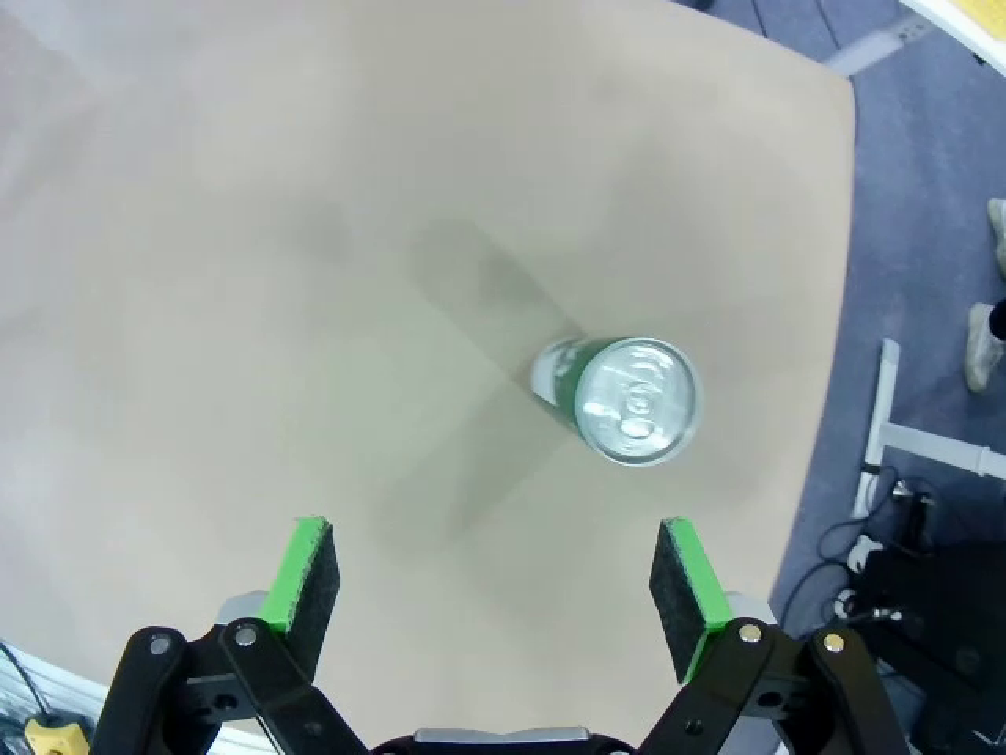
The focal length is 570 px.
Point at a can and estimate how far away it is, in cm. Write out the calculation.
Location: (626, 392)
Edges: (616, 338), (616, 461)
Size in pixels = 461 − 338 = 123 px
Actual size ≈ 4.8 cm
Depth = focal length × actual size ÷ size in pixels = 570 × 4.8 ÷ 123 = 22.2 cm
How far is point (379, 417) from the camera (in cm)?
34.4
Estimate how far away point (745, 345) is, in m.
0.36
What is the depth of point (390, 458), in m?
0.35
